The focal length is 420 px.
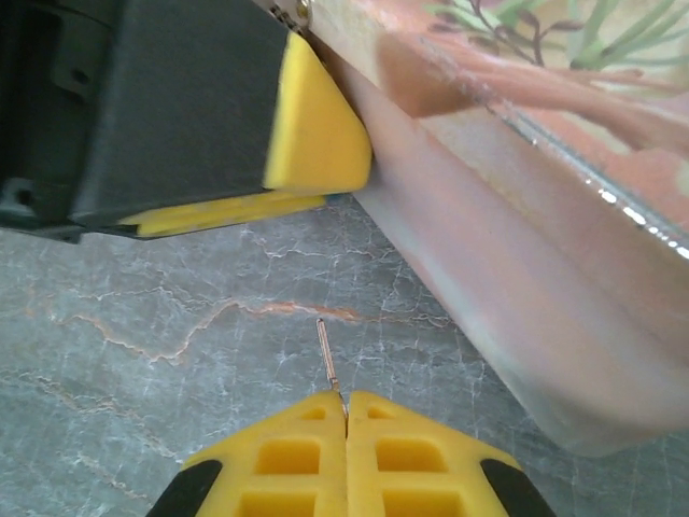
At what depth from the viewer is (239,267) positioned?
234 mm

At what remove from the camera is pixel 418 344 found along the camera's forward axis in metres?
0.183

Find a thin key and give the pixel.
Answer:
(327,358)

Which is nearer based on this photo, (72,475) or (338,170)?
(338,170)

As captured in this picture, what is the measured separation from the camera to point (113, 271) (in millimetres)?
270

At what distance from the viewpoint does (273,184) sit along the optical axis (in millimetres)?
90

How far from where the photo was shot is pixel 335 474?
6.1cm

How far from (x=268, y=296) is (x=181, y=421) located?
0.248 ft

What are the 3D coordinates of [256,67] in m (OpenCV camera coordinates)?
(-0.019, -0.039, 0.088)

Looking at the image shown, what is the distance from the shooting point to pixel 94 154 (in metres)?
0.078

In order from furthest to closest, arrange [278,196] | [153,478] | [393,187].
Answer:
[153,478], [393,187], [278,196]

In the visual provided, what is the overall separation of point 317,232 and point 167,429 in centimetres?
12.6

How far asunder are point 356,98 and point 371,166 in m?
0.024

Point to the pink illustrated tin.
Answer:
(517, 248)

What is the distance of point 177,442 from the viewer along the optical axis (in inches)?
8.12

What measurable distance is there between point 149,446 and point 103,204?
7.09 inches

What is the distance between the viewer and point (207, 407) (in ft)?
0.682

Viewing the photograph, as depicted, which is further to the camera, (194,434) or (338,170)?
(194,434)

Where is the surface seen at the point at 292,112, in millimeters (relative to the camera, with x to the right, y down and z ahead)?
(-12, -31, 91)
